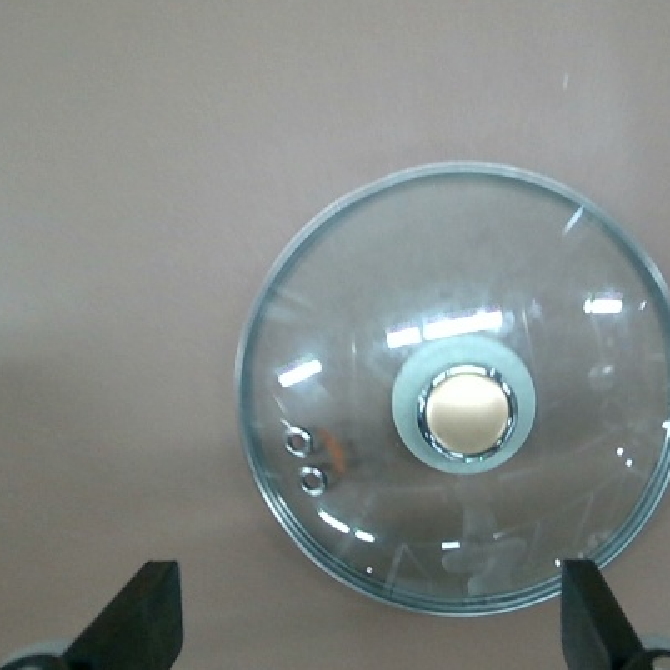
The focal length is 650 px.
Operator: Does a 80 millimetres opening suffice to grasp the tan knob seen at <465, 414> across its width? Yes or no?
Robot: yes
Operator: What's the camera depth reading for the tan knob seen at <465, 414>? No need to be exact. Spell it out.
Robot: three hundred three millimetres
